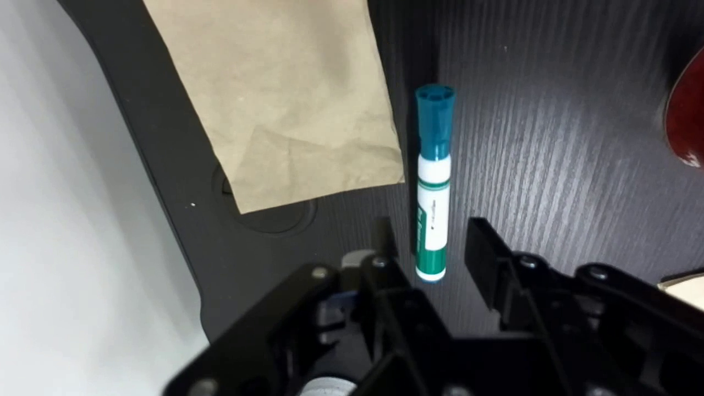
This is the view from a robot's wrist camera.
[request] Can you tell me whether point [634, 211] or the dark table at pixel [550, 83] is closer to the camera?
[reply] dark table at pixel [550, 83]
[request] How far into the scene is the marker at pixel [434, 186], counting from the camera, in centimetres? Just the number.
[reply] 22.4
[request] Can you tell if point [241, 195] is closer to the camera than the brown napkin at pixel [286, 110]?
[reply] No.
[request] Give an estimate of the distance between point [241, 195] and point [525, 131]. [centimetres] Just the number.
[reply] 17.5
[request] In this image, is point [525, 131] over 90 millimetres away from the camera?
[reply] Yes.
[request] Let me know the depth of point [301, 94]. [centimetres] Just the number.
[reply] 21.6
